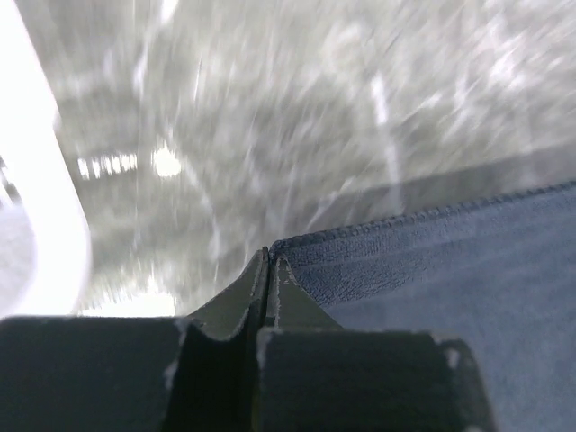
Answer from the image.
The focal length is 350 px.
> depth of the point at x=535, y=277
27.5 centimetres
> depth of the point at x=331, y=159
22.3 centimetres
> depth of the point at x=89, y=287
20.2 centimetres
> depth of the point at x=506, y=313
27.7 centimetres
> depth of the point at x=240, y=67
20.1 centimetres
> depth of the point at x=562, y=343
29.0 centimetres
